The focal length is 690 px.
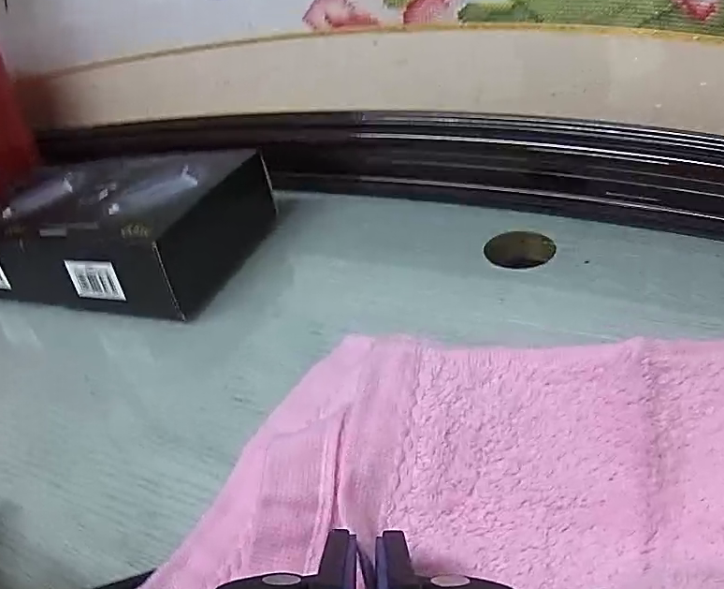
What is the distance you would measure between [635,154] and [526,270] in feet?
0.256

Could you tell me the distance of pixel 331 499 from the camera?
6.26 inches

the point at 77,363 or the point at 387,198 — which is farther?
the point at 387,198

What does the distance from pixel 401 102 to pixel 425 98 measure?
1.4 cm

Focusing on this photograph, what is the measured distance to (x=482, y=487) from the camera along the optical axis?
0.513ft

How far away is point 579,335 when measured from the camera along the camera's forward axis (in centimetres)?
27.0

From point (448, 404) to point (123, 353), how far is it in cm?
19.8

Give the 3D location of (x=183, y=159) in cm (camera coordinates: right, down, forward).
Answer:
(-10.1, -7.9, 38.8)

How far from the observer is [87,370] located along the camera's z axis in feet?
1.048

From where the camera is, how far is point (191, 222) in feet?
1.092

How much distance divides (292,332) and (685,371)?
7.08 inches

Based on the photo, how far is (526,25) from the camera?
0.321m

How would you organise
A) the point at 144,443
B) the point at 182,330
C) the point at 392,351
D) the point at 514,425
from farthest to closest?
the point at 182,330 > the point at 144,443 > the point at 392,351 > the point at 514,425

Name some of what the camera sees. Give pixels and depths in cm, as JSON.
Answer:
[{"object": "pink terry-cloth towel", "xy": [587, 485], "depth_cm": 15.0}]

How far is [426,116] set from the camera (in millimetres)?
364

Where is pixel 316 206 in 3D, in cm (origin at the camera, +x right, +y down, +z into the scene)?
(-2.6, -5.1, 40.4)

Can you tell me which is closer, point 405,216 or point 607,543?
point 607,543

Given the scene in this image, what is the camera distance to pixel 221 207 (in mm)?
351
